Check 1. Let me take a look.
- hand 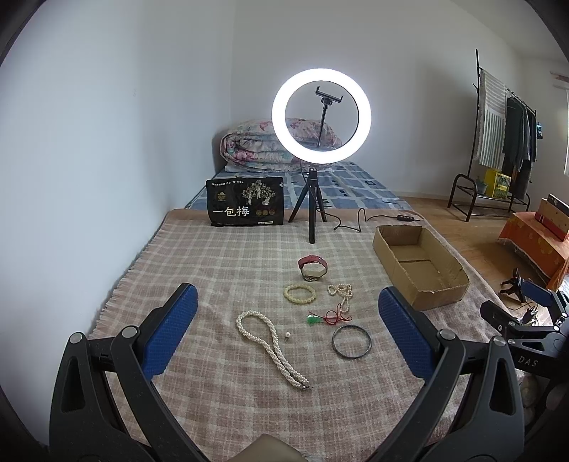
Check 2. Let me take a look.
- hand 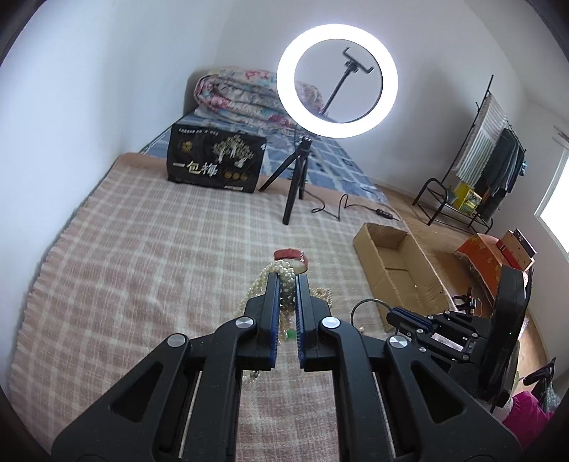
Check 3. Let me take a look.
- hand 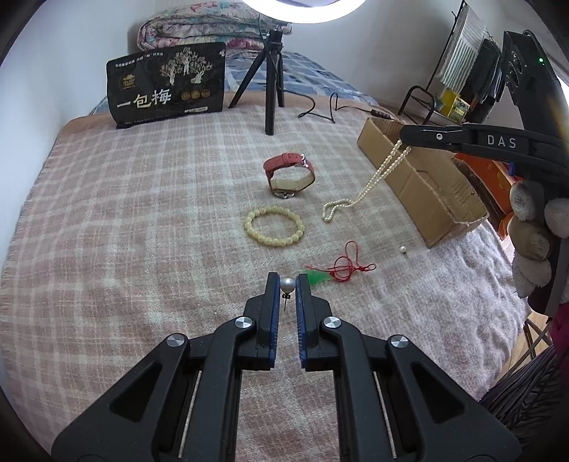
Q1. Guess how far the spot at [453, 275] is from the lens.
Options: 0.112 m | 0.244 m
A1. 0.244 m

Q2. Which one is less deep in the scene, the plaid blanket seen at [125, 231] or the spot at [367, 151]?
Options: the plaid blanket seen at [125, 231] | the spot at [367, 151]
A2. the plaid blanket seen at [125, 231]

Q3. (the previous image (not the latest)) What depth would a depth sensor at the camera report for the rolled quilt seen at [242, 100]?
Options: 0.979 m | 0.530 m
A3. 0.979 m

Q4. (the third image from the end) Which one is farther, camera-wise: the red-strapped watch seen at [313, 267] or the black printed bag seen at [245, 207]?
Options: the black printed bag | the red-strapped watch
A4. the black printed bag

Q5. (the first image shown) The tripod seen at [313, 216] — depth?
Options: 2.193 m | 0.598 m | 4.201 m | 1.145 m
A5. 0.598 m

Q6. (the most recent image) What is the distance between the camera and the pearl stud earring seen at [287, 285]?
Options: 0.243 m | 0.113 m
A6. 0.113 m

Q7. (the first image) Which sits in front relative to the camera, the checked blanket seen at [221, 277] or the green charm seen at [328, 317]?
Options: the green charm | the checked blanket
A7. the green charm

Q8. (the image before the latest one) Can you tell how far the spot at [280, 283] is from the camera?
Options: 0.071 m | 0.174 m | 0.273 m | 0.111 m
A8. 0.111 m

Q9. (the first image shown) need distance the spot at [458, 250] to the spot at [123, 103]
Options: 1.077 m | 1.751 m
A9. 1.751 m

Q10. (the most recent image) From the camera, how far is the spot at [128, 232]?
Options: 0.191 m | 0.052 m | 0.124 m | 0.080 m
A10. 0.191 m

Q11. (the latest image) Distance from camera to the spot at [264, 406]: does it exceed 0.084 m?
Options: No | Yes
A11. Yes

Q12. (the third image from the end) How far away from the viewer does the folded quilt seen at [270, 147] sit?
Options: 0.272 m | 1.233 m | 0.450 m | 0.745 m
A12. 1.233 m

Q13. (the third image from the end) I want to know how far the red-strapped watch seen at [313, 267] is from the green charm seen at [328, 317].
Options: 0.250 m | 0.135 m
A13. 0.135 m

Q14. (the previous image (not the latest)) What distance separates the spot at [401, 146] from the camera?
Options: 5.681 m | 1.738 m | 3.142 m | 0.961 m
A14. 1.738 m

